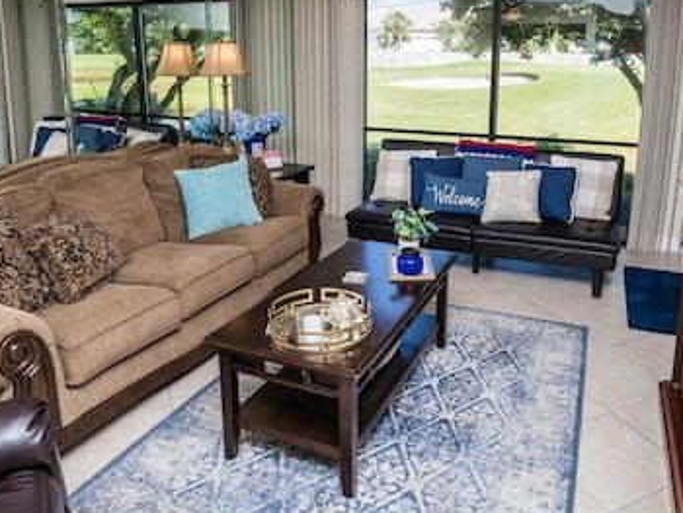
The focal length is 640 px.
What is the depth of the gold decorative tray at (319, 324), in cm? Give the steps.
Edges: (265, 325), (372, 321)
Actual size ≈ 41.2 cm
Apparent size = sqrt((372 - 265)^2 + (325 - 321)^2) = 107 px
Depth = focal length * actual size / apparent size = 640 * 41.2 / 107 = 246.4 cm
